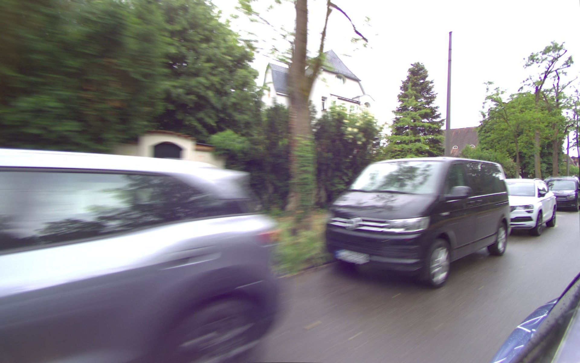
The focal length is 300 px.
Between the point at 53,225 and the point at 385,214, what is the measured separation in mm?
3785

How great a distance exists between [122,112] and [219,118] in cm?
817

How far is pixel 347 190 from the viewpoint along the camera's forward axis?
570cm

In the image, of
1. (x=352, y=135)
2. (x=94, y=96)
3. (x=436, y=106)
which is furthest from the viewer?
(x=436, y=106)

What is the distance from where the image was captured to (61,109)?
5.87 meters

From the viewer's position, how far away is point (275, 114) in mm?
10134

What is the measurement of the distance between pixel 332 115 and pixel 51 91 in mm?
8769

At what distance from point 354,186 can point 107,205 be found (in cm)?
456

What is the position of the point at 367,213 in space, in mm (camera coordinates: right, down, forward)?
(1179, 493, 4367)

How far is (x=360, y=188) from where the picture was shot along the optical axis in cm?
549

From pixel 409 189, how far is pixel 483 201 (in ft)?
5.86

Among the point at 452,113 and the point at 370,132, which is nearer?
the point at 370,132

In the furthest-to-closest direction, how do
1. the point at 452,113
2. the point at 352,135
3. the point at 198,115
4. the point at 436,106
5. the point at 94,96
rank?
the point at 436,106 > the point at 452,113 > the point at 198,115 > the point at 352,135 > the point at 94,96

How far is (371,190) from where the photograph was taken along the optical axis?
4.98 m

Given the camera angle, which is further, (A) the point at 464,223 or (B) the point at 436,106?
(B) the point at 436,106

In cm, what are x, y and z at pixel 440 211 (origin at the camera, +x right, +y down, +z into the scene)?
(219, 46, 425)

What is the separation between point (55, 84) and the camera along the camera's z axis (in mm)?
5901

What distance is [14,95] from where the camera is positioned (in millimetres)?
5957

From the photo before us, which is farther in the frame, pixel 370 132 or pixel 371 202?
pixel 370 132

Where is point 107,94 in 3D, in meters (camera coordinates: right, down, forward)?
(-3.79, -1.70, 6.36)

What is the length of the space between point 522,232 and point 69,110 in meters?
11.8

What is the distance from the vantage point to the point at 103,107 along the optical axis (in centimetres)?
642

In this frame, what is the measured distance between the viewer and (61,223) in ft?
8.51
